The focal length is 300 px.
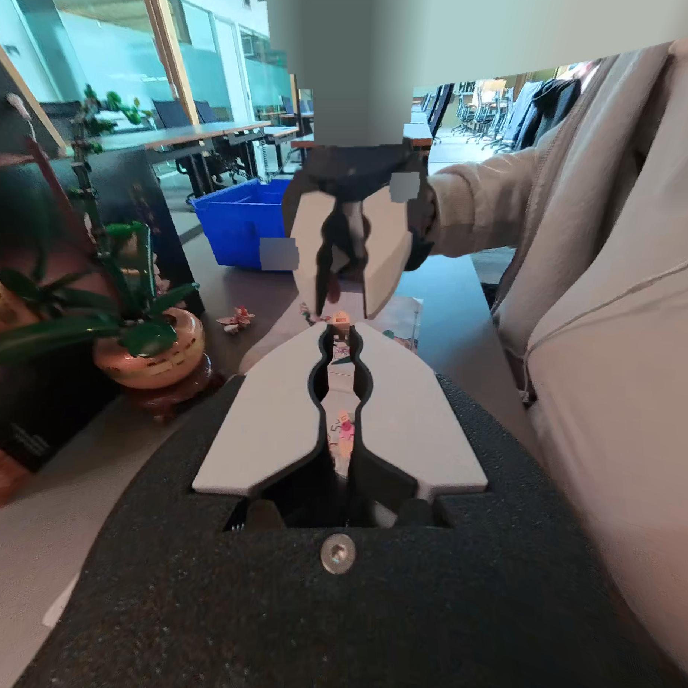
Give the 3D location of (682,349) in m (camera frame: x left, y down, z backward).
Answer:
(-0.167, 0.003, -0.151)

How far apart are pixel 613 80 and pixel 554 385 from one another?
23.0 cm

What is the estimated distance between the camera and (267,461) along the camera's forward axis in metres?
0.069

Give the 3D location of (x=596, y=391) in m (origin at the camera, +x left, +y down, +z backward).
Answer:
(-0.156, 0.030, -0.189)

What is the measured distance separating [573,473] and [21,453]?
38.1cm

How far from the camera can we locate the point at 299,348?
0.108 metres

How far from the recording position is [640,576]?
5.49 inches

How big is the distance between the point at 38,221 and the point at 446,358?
0.358 meters

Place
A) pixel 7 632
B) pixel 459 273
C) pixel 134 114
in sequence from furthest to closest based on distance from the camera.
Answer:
pixel 459 273 → pixel 134 114 → pixel 7 632

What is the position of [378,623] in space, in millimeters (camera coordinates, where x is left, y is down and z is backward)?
(-5, 40, -42)

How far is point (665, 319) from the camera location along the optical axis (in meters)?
0.162

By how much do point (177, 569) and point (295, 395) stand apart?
0.154 feet

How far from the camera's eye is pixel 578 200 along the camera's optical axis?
24.5 centimetres

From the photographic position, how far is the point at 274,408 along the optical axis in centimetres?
8.3

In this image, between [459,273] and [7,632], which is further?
[459,273]

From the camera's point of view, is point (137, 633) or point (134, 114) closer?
point (137, 633)

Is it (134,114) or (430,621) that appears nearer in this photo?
(430,621)

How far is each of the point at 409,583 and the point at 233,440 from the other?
0.049 meters

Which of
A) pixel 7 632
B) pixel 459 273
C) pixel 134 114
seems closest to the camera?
pixel 7 632

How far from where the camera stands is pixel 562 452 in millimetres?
205

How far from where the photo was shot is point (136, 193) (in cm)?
28.2

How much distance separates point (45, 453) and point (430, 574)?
310mm

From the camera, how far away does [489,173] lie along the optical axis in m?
0.311
